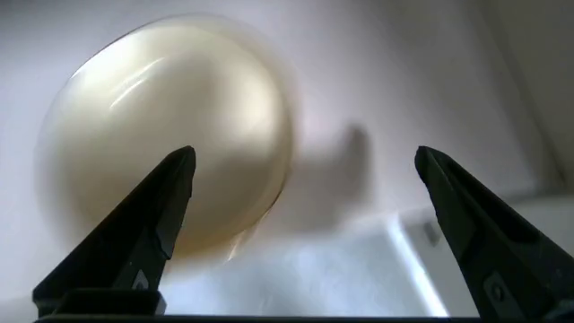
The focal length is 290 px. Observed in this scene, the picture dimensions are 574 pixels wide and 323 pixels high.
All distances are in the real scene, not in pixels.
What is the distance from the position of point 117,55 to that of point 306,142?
15.0 cm

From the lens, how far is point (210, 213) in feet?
0.626

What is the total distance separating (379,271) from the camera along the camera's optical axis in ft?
0.536

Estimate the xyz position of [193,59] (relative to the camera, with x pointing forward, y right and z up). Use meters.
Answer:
(0.212, -0.068, 0.074)

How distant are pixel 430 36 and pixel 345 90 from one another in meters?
0.067

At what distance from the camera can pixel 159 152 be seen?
8.00 inches

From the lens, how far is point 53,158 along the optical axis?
0.686ft

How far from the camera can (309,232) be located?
0.174 m

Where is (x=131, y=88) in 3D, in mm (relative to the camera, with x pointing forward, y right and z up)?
(212, -113, 53)

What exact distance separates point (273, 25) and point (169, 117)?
9.9 cm

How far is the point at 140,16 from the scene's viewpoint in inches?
9.09

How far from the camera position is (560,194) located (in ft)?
0.505

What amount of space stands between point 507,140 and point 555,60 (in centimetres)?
4.8

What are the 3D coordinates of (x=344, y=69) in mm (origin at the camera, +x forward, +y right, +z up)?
(196, 38, 61)

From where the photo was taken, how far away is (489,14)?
17.2cm

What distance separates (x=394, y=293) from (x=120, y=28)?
270 mm

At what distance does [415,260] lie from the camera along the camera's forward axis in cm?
16.2

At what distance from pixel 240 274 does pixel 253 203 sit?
4.4 cm
